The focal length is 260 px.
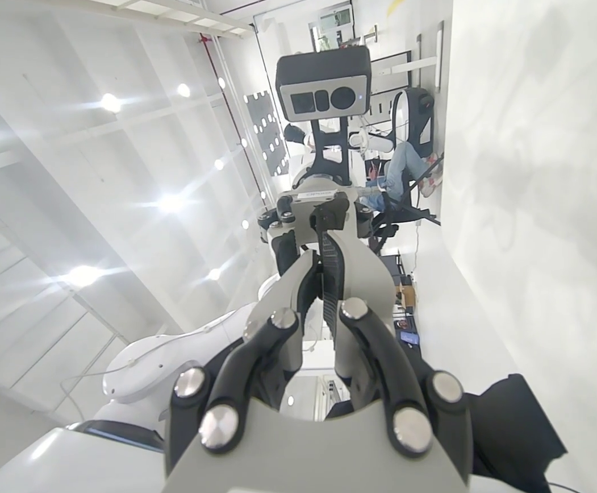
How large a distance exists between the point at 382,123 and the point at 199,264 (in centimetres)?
402.7

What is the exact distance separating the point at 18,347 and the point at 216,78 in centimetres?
573.7

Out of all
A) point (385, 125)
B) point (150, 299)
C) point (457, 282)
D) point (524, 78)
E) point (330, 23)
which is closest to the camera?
point (524, 78)

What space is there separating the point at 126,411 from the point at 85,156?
436.7 cm

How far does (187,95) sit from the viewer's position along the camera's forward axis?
16.427 ft

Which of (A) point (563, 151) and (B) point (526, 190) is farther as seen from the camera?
(B) point (526, 190)

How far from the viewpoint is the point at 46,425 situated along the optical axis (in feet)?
10.814

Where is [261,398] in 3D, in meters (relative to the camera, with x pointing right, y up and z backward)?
(-0.010, -0.043, -0.072)

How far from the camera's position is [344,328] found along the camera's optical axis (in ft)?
0.271

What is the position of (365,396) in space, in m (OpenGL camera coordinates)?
(0.021, -0.046, -0.076)

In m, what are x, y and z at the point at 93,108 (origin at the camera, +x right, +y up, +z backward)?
(-2.838, 1.926, -3.799)

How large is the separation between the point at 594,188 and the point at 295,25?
6922 mm

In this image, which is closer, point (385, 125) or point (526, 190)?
point (526, 190)

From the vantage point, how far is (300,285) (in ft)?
0.331

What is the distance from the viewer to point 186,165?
4956mm

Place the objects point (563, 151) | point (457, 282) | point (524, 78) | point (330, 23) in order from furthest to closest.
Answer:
point (330, 23), point (457, 282), point (524, 78), point (563, 151)

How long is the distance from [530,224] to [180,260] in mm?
5073

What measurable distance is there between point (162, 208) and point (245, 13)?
455.9 centimetres

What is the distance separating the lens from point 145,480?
0.314 m

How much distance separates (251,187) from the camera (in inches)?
253.09

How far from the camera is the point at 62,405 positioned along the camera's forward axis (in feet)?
11.192

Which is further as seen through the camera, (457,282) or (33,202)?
(33,202)

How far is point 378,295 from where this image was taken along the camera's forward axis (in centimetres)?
9.5
